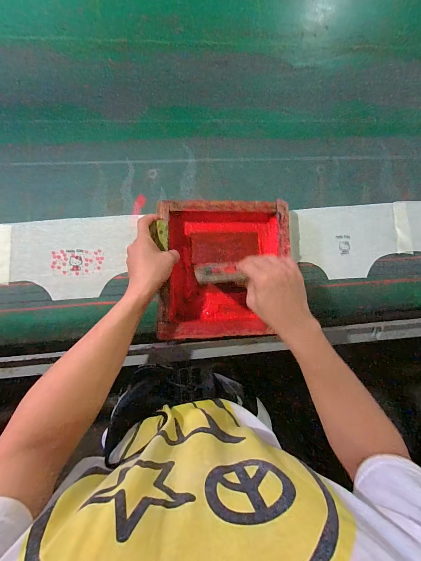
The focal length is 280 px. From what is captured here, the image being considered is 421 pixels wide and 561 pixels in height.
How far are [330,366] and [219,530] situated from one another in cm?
24.4

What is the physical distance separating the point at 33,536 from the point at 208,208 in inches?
18.39

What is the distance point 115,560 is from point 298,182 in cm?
61.3

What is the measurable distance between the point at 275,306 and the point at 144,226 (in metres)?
0.253

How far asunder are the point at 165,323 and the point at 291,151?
0.443 metres

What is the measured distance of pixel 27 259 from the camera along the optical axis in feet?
1.730

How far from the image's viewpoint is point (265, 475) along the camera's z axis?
0.981ft

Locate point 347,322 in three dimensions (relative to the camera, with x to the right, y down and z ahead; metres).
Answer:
(0.293, 0.088, 0.583)

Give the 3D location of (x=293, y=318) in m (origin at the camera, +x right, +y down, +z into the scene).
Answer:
(0.118, 0.053, 0.391)

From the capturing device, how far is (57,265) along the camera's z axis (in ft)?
1.748

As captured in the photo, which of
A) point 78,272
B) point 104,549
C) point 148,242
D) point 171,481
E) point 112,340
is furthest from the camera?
point 78,272

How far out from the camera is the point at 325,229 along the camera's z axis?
0.577m

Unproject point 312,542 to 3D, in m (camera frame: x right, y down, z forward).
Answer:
(0.078, 0.201, 0.219)

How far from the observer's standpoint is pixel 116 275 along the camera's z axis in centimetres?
54.4

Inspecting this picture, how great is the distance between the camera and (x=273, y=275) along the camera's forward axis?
382 millimetres

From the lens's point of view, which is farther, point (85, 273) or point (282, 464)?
point (85, 273)

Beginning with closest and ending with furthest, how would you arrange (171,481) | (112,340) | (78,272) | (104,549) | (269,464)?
(104,549)
(171,481)
(269,464)
(112,340)
(78,272)

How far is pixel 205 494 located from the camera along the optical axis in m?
0.273

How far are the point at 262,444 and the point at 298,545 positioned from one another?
0.157 m

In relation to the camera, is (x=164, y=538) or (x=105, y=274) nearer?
(x=164, y=538)

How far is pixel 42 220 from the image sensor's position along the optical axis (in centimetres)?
53.2

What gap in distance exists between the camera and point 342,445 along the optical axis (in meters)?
0.391

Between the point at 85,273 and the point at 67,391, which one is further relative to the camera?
the point at 85,273
